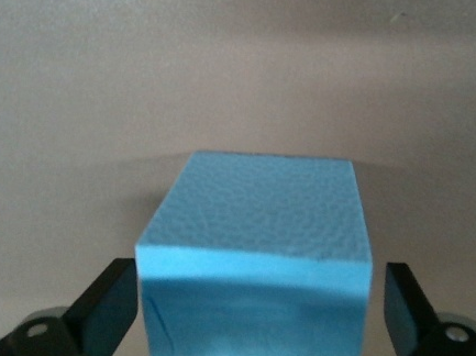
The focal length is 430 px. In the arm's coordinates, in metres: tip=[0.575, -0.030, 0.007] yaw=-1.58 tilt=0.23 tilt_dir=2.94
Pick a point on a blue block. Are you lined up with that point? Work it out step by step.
Blue block: pixel (254, 288)
Spot straight below the gripper: (262, 278)
Offset right in the image ≈ 0.005 m
Offset up in the image ≈ 0.039 m (measured parallel to the ground, though from here the point appears below the landing spot)
Image right, in the arm's axes = (cos(yaw), sin(yaw)) = (cos(-1.58), sin(-1.58)) = (-0.009, -1.000)
Image up, in the arm's axes = (-sin(yaw), cos(yaw)) = (1.000, -0.009)
Move = offset right · image right + offset up · image up = 0.005 · (-0.009, -1.000) + 0.039 · (1.000, -0.009) = (0.039, -0.005) m
New position = tip + move = (0.575, -0.030) + (0.039, -0.005) = (0.614, -0.035) m
Length of the move = √(0.039² + (-0.005)²) = 0.039 m
Lined up (within 0.02 m)? 0.039 ≥ 0.02, so no
